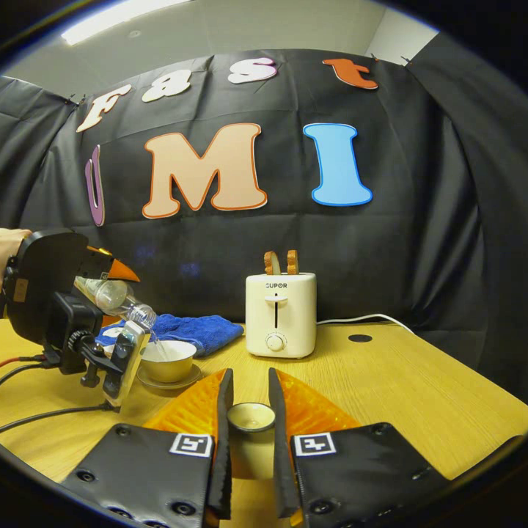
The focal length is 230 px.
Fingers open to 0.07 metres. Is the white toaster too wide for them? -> yes
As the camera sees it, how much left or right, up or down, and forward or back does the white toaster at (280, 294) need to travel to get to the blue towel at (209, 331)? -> 0.139 metres to the left, 0.098 metres down, 0.072 metres forward
